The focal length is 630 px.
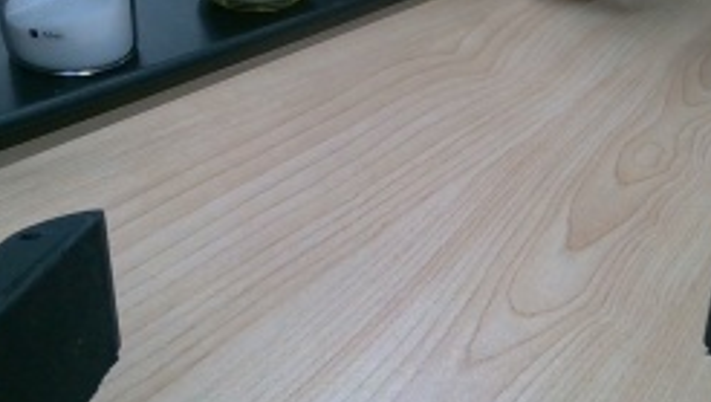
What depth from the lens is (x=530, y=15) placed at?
449 mm

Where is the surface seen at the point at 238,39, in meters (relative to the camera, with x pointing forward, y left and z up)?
(0.331, 0.062, 0.086)

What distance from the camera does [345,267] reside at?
0.224 meters

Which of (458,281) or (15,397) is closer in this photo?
(15,397)

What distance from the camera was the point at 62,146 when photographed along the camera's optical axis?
10.30 inches

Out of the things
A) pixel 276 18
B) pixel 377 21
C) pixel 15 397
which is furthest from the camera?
pixel 377 21

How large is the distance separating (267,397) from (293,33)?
9.29 inches

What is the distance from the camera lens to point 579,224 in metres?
0.260

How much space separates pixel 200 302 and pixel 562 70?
0.272 metres

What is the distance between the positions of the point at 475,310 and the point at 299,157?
10.6 cm

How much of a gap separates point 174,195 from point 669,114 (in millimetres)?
270

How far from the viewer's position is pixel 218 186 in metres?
0.252

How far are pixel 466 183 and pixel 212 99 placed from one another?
13.0cm

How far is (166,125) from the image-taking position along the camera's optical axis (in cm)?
28.3

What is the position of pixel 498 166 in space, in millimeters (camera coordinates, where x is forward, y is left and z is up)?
(289, -65, 16)

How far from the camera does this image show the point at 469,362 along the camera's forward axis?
196 millimetres

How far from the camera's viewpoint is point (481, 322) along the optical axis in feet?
0.691

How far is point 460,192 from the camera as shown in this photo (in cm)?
26.9

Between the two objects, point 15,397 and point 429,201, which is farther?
point 429,201

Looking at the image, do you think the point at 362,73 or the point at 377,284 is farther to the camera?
the point at 362,73

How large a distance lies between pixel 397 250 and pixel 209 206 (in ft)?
0.242

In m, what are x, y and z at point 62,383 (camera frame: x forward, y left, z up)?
(0.078, 0.037, -0.023)

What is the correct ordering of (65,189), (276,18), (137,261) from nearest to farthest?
1. (137,261)
2. (65,189)
3. (276,18)
